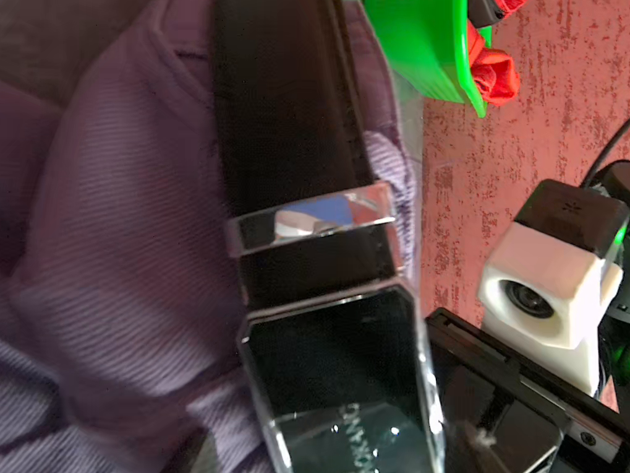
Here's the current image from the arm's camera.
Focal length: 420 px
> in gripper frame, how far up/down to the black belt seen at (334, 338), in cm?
2.3 centimetres up
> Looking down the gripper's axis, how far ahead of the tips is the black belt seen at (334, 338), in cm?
about 0.8 centimetres
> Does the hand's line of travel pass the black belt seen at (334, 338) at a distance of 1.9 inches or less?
yes
